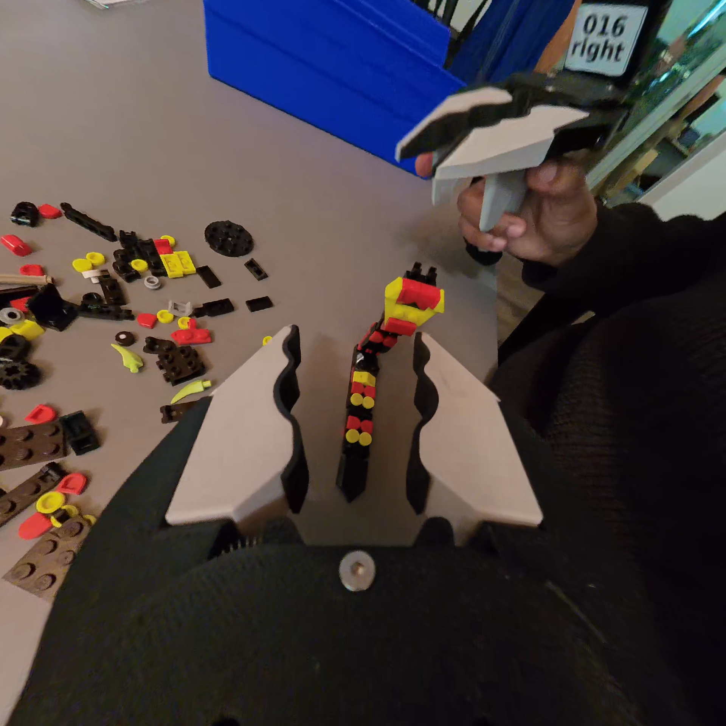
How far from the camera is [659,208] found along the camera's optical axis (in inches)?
93.00

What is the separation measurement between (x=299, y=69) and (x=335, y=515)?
400 millimetres

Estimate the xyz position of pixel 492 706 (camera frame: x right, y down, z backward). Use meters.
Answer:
(0.016, 0.043, -0.038)

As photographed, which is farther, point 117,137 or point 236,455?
point 117,137

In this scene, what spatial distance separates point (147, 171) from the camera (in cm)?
22.0

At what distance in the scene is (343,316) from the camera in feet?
0.765

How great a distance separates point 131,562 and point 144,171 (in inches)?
10.49

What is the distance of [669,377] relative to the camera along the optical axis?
0.175 metres

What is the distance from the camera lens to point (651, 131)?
9.350ft

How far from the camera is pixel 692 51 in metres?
3.106

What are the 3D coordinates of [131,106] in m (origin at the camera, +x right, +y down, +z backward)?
(-0.185, -0.205, -0.243)

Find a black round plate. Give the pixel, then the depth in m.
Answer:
(228, 238), 0.220 m

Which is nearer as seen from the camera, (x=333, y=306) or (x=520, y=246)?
(x=333, y=306)

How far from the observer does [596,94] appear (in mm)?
179

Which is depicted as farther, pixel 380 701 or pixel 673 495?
pixel 673 495

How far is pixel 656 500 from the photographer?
15.0 centimetres

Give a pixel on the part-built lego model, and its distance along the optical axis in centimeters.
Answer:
[359,412], 19.1 centimeters

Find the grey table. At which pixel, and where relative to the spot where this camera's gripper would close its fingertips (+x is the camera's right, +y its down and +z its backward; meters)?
(275, 177), offset (-0.080, -0.155, -0.125)

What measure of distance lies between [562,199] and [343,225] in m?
0.176

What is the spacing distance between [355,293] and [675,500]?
22.4cm
